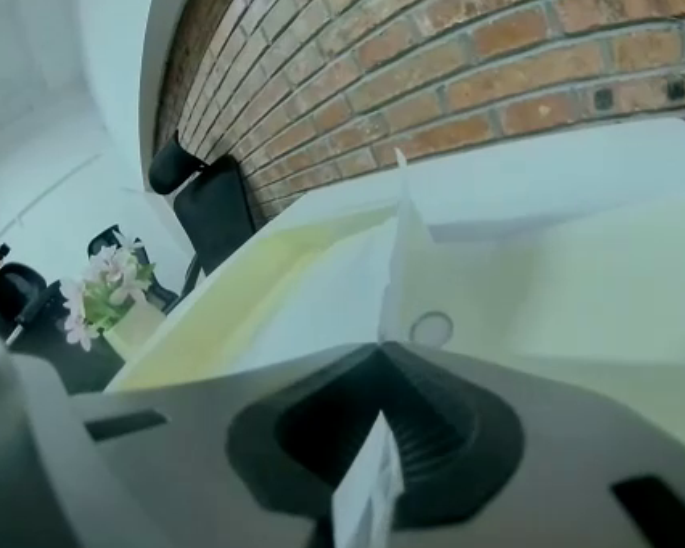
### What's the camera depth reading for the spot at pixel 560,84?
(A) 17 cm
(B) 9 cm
A

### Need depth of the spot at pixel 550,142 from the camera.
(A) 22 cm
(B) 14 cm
A

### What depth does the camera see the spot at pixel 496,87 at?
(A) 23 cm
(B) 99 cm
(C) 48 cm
A

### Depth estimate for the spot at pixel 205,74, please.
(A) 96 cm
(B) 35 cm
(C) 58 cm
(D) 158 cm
C

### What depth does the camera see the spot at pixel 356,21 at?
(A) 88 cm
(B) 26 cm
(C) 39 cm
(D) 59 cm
B

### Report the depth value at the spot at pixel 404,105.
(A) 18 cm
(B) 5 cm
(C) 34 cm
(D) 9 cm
C

